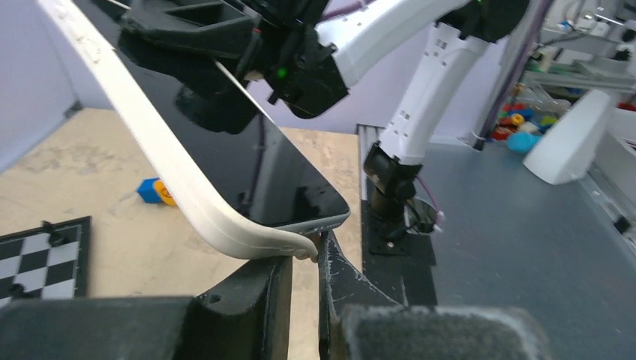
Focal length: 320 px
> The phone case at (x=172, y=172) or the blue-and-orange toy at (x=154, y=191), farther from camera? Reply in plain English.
the blue-and-orange toy
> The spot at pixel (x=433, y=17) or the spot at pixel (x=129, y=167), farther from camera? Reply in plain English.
the spot at pixel (x=129, y=167)
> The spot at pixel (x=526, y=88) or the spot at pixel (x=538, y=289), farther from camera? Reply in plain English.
the spot at pixel (x=526, y=88)
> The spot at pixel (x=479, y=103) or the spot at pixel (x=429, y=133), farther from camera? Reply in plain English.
the spot at pixel (x=479, y=103)
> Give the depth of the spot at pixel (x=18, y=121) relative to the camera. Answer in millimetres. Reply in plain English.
680 millimetres or so.
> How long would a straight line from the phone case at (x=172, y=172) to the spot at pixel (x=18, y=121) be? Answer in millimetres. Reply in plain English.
Roughly 861 millimetres in a straight line.
